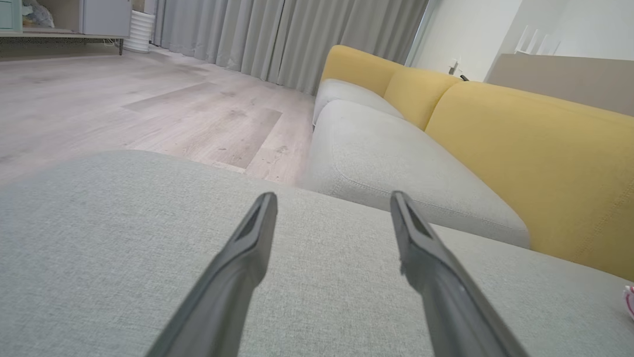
- How far does the spot at (460, 69) lie from the point of view of this shot, in cm?
- 204.1 cm.
- Where along the depth axis is the spot at (189, 315), counting from the camera, in cm?
- 6.2 cm.
- distance from the spot at (241, 75) to the spot at (450, 266), in cm?
- 351.7 cm.
- What's the depth to the spot at (337, 130), in cm?
- 96.0 cm.
